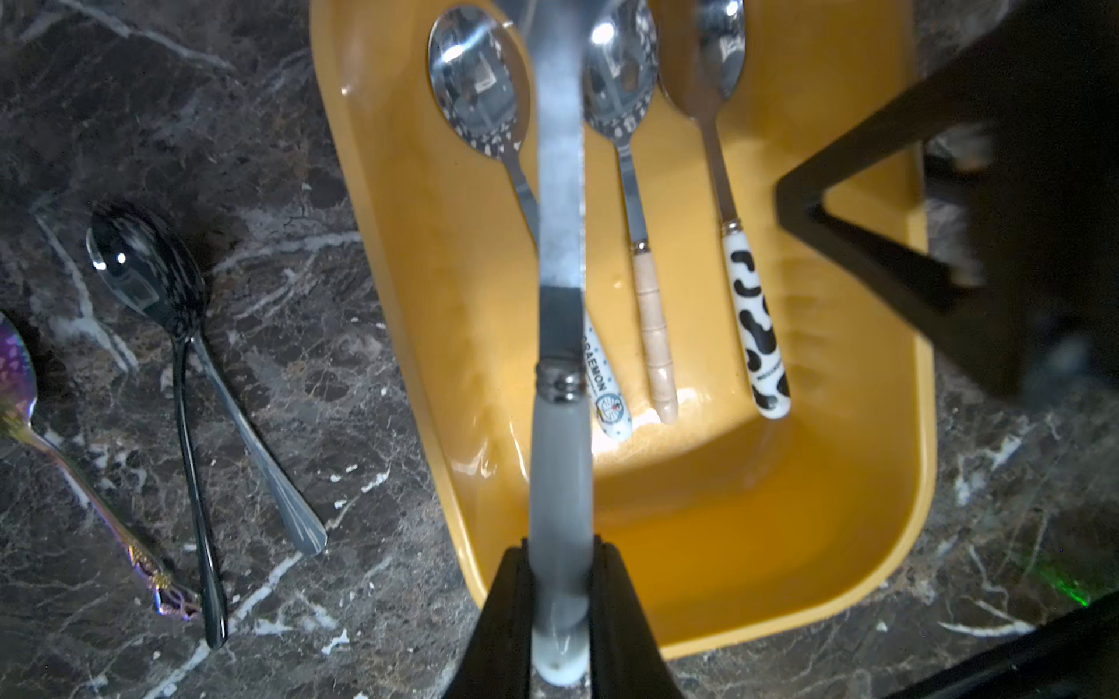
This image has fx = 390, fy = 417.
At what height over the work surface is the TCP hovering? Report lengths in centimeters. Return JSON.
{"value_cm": 10.1}
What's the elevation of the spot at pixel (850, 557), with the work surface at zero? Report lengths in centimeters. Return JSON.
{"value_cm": 5.7}
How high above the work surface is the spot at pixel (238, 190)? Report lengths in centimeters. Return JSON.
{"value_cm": 0.0}
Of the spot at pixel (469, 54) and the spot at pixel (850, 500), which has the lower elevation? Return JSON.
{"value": "spot at pixel (469, 54)"}
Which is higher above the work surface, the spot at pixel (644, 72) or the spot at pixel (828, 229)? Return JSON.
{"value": "spot at pixel (828, 229)"}
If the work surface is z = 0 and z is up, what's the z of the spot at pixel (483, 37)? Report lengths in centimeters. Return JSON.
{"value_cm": 2.1}
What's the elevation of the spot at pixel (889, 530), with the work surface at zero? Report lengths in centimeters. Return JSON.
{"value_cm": 6.1}
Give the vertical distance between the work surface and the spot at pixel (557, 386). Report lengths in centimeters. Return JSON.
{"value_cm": 10.8}
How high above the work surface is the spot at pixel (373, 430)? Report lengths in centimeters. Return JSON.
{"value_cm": 0.0}
